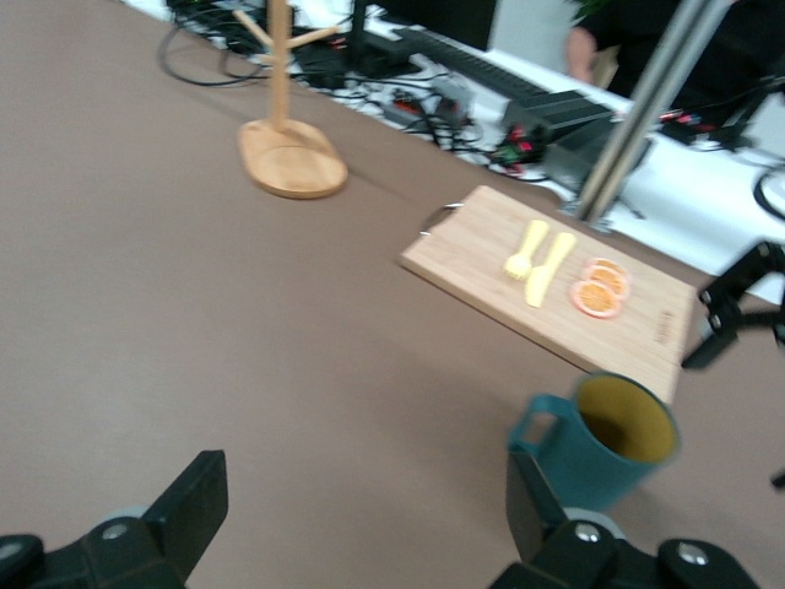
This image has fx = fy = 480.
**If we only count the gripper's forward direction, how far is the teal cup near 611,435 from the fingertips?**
Around 240 millimetres forward.

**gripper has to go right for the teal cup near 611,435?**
yes

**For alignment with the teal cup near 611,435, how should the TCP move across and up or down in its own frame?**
You'd move 196 millimetres right and 76 millimetres down.

